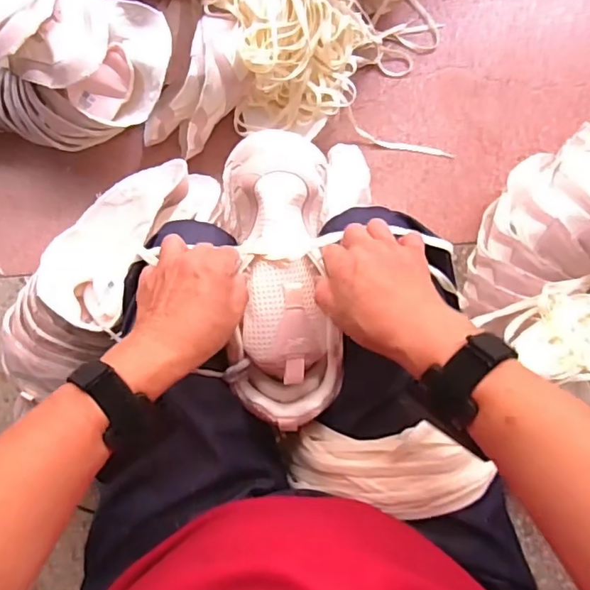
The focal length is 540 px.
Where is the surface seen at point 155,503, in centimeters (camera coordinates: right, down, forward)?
(-11.2, 16.3, 42.7)

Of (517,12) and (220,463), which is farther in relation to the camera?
(517,12)

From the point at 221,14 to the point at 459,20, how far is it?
417 mm

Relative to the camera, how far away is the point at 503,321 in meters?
0.77

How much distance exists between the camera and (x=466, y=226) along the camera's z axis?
89.5 cm

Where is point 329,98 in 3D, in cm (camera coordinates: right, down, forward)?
(5.1, -30.1, 80.4)

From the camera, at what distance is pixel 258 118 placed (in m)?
0.84

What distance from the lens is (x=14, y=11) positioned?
66.4 cm

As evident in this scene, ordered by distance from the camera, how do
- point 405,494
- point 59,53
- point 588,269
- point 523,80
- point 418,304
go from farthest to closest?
point 523,80 → point 588,269 → point 59,53 → point 405,494 → point 418,304

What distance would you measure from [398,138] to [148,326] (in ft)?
2.20

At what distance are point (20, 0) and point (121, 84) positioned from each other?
17.1 cm

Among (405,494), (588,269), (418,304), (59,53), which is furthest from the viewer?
(588,269)

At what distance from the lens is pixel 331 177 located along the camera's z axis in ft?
2.15

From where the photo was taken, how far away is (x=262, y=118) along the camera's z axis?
0.84 meters

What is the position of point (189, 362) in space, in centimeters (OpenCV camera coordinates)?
(-7.1, 4.4, 35.3)

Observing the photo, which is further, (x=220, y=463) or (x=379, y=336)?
(x=220, y=463)

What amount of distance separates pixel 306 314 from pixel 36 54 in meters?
0.57

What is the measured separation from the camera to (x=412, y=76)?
2.966ft

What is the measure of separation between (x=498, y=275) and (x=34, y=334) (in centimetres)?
61.1

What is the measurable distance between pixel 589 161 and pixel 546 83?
240mm

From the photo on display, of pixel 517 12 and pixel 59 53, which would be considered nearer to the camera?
pixel 59 53

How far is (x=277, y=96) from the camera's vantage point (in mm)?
816

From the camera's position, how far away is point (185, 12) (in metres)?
0.78
